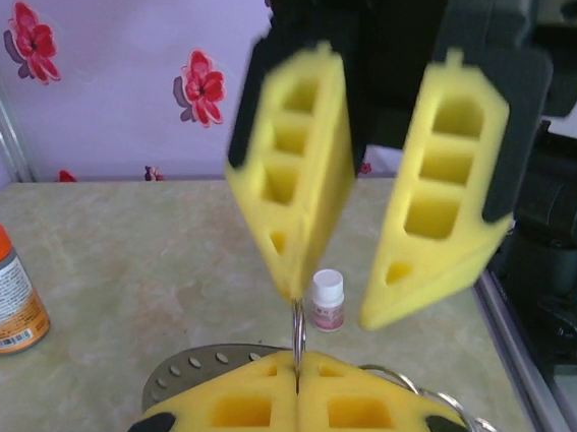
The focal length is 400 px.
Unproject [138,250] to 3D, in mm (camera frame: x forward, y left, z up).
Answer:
(491, 183, -43)

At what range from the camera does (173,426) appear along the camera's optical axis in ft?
0.198

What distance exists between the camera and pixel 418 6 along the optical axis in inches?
4.10

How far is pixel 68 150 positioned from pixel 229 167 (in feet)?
2.429

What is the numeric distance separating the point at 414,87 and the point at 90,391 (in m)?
0.327

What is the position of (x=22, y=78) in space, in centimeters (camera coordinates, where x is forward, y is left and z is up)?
(67.2, 44.5, 23.0)

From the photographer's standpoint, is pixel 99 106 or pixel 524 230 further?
pixel 99 106

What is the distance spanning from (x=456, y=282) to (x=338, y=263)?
1.156ft

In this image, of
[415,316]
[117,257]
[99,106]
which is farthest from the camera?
[99,106]

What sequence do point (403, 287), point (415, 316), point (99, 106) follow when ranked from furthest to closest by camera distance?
point (99, 106) → point (415, 316) → point (403, 287)

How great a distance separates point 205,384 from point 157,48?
0.655 m

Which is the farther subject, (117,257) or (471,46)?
(117,257)

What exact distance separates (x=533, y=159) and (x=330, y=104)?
277 millimetres

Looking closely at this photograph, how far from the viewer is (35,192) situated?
667mm

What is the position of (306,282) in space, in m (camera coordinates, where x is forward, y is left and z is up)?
(0.106, -0.005, -0.018)

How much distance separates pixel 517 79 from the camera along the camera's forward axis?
0.087m

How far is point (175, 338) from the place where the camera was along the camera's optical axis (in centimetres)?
36.0

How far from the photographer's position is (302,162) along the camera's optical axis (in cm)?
10.1

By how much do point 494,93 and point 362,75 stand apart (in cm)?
4.7

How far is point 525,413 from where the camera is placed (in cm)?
27.8

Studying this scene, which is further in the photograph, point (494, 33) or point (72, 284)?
point (72, 284)

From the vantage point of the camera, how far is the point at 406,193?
9.1 cm

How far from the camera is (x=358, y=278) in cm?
41.8
